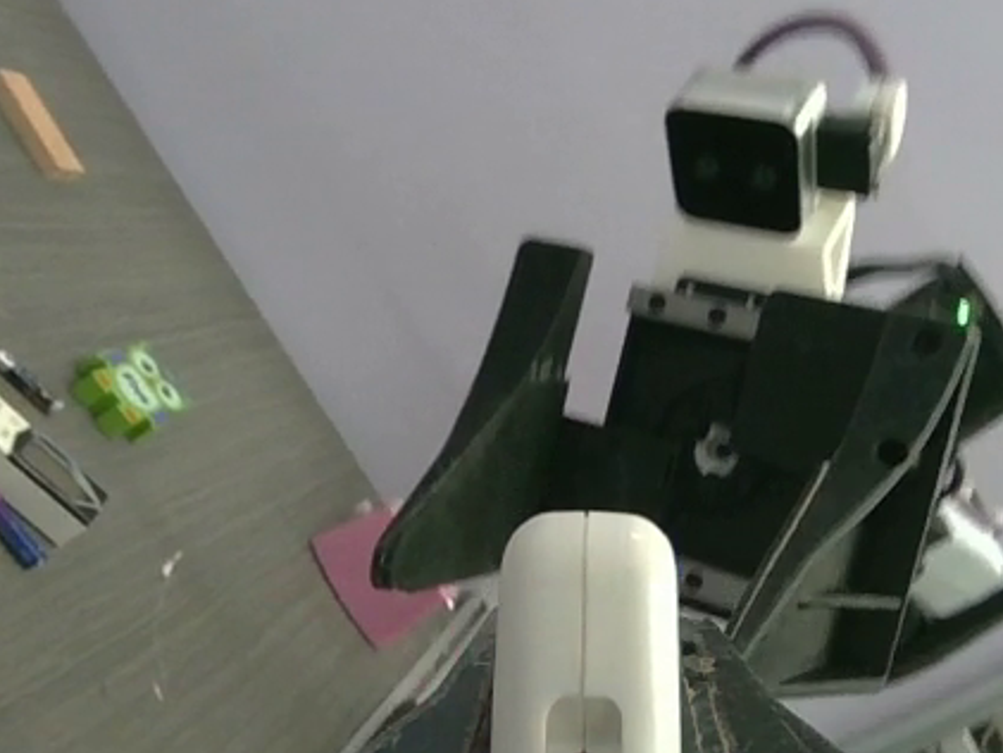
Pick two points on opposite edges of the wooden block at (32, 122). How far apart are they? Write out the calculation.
True size ≈ 8.2 cm
Opposite edges: (0, 70), (68, 179)
Size in pixels = √((68 − 0)² + (179 − 70)²) = 128 px
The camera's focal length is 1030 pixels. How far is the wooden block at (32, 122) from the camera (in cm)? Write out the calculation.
Depth = focal length × true size ÷ size in pixels = 1030 × 8.2 ÷ 128 = 66.0 cm
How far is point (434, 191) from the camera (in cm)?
85.2
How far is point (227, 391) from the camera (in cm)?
74.8
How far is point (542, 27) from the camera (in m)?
0.814
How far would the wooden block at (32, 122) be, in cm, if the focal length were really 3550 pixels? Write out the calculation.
Depth = focal length × true size ÷ size in pixels = 3550 × 8.2 ÷ 128 = 227.4 cm
